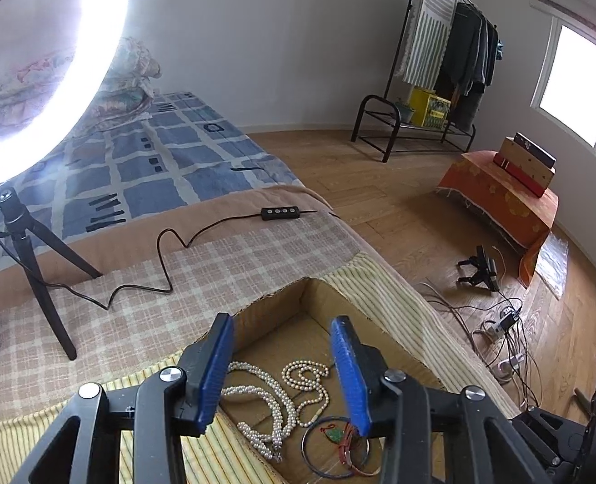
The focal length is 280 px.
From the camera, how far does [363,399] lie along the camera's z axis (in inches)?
2.88

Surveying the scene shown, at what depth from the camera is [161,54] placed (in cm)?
102.0

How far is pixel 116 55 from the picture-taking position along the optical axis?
574mm

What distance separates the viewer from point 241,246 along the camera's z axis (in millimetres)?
417

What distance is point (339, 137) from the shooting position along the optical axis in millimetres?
1854

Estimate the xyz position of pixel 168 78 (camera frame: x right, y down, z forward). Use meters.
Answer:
(-0.638, -0.837, 1.131)

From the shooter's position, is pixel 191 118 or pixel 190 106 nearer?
pixel 191 118

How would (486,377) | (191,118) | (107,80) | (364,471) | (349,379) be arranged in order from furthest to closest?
1. (191,118)
2. (107,80)
3. (486,377)
4. (364,471)
5. (349,379)

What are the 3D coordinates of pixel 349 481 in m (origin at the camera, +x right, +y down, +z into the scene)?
(0.055, 0.232, 0.194)

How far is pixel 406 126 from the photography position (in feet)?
5.474

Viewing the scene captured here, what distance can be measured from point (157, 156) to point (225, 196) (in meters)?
0.289

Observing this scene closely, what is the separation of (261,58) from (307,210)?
1298 mm

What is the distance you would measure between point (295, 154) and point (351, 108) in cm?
81.1

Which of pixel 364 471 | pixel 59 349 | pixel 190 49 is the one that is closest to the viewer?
pixel 364 471

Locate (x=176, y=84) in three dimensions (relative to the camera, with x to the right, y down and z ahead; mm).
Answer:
(-610, -823, 1179)

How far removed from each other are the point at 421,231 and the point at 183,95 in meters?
1.267

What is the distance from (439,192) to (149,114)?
1.546 metres

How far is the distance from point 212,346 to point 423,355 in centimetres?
32.5

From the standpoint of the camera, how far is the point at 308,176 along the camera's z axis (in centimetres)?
132.9

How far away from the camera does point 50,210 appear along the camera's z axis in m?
0.407

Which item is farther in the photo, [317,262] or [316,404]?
[317,262]

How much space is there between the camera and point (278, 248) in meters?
0.431
